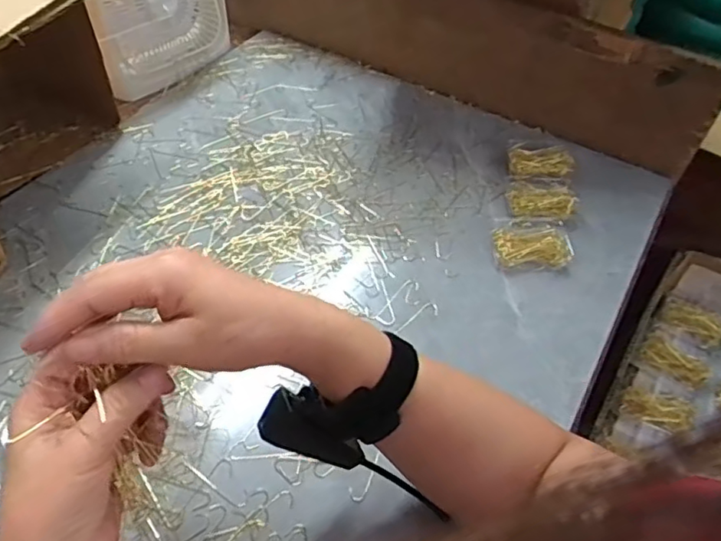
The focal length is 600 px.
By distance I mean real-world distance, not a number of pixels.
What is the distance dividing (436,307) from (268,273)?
6.61 inches

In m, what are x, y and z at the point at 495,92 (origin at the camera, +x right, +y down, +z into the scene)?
(0.186, -0.246, 0.831)

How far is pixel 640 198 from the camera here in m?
0.727

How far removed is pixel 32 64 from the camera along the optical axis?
0.769m

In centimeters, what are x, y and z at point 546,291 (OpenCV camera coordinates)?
(18.4, 2.1, 59.6)

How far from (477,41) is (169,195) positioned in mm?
443

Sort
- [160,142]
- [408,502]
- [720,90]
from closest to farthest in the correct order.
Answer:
[408,502] < [720,90] < [160,142]

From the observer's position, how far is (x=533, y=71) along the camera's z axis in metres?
0.760

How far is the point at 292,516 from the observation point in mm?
444

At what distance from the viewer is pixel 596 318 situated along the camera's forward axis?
57.9 centimetres

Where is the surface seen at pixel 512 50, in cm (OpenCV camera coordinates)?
(19.2, -27.7, 75.9)

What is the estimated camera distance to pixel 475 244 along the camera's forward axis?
0.636 meters

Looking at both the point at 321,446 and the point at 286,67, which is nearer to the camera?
the point at 321,446

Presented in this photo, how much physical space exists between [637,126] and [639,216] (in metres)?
0.106

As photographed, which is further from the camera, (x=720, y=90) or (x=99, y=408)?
(x=720, y=90)

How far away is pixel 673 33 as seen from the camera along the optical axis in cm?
172.3

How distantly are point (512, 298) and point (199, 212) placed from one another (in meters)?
0.339

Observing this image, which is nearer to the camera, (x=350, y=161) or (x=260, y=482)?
(x=260, y=482)

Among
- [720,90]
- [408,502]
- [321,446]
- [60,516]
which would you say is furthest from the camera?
[720,90]

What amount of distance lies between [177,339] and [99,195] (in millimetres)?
418

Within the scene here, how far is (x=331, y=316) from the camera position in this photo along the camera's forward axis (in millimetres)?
334

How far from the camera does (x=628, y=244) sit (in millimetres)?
663

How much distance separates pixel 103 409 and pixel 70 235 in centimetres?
37.4
